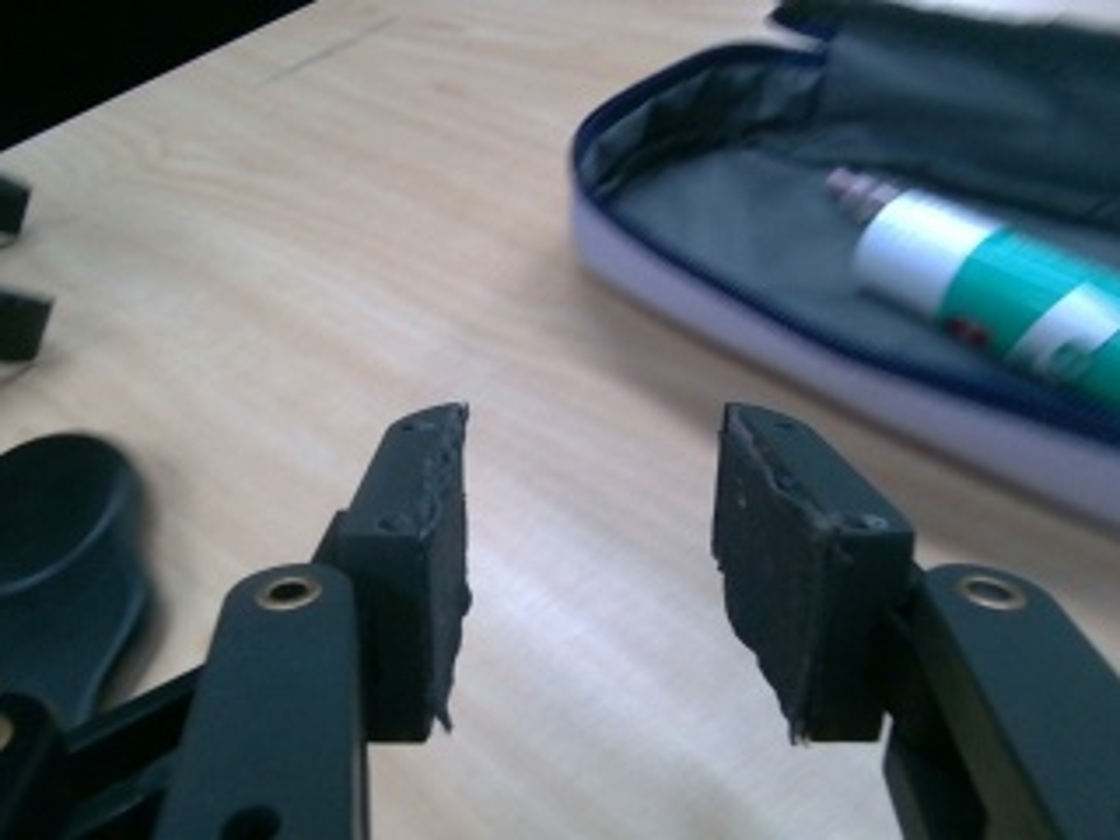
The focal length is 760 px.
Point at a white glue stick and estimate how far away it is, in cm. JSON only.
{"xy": [1069, 320], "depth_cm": 16.2}
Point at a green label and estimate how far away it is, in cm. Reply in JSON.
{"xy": [1118, 341], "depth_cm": 15.6}
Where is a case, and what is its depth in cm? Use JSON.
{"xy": [1090, 131], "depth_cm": 20.2}
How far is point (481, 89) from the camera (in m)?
0.342
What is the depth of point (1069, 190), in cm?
20.9
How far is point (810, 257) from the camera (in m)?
0.214
